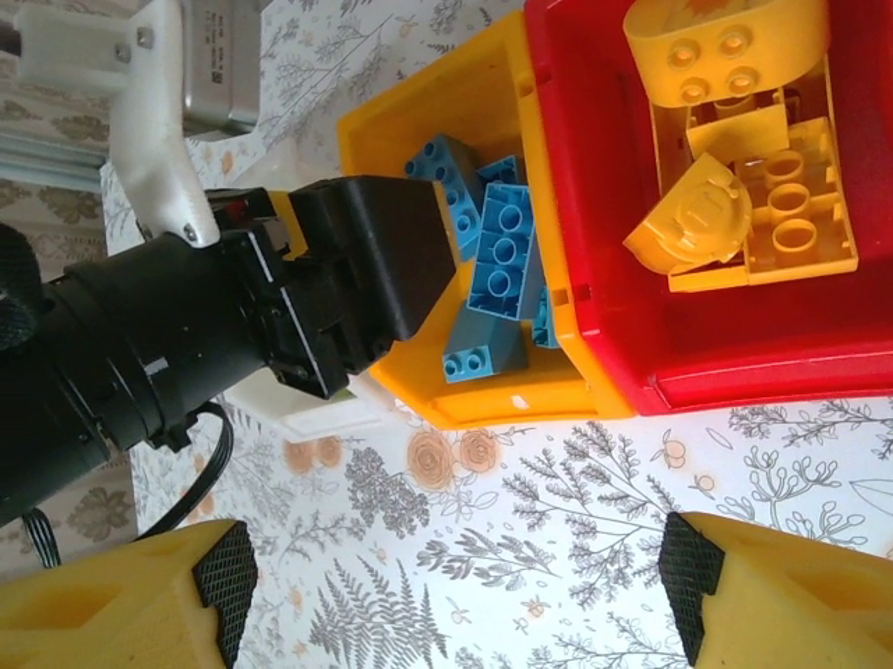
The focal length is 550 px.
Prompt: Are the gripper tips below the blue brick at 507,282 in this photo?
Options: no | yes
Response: yes

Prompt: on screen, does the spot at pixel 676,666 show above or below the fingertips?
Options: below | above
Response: below

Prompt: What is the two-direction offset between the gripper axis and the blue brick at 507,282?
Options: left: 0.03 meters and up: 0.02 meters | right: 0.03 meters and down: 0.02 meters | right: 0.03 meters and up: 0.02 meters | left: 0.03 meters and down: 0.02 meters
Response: right: 0.03 meters and down: 0.02 meters

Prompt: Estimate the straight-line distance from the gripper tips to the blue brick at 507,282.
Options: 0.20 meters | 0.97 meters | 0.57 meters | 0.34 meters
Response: 0.20 meters

